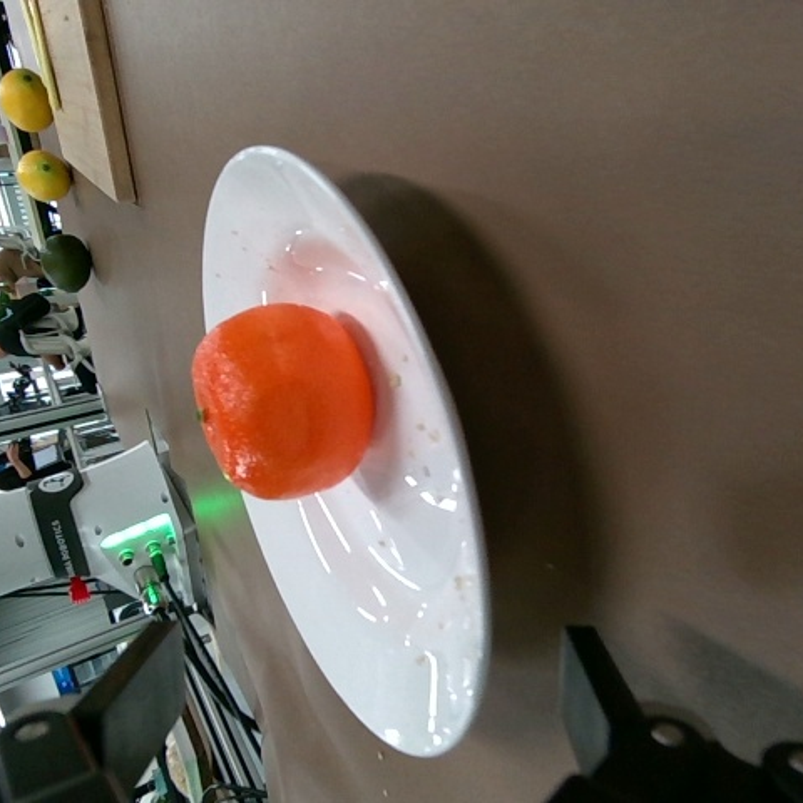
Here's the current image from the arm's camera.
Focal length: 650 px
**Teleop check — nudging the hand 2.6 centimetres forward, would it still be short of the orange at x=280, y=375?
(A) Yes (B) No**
A

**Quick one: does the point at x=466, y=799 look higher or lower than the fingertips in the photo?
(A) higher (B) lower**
B

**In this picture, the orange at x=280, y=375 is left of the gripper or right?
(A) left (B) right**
A

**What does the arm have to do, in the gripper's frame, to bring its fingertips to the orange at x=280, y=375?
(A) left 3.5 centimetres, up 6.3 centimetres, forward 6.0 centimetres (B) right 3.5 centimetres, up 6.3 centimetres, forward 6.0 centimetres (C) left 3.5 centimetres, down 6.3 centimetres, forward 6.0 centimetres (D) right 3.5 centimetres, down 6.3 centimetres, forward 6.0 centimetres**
A

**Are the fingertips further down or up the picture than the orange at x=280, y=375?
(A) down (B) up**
A

